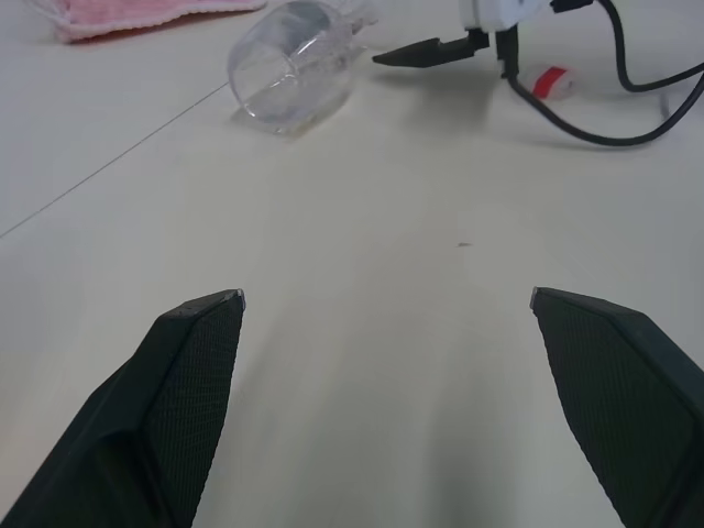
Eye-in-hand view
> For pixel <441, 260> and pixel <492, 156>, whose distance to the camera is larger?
pixel <492, 156>
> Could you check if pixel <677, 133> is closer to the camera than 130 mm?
no
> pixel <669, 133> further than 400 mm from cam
no
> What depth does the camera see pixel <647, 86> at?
roughly 306 mm
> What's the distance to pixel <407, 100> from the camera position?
roughly 316 mm
